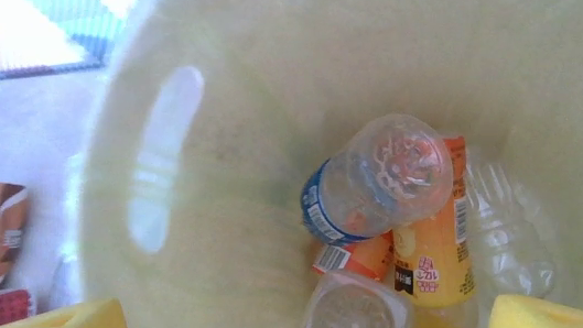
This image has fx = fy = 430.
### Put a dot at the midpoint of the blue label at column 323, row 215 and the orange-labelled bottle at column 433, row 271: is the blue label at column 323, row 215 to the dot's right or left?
Left

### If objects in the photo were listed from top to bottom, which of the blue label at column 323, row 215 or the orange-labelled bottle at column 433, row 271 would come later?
The orange-labelled bottle

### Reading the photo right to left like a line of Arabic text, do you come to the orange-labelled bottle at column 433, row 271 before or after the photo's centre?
Before

